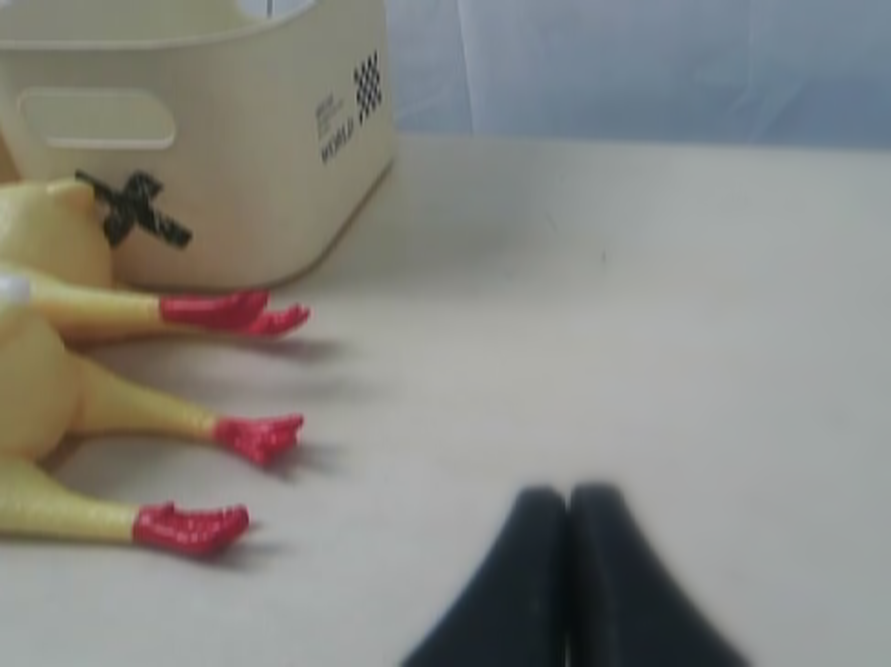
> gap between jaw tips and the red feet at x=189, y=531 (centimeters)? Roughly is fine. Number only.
27
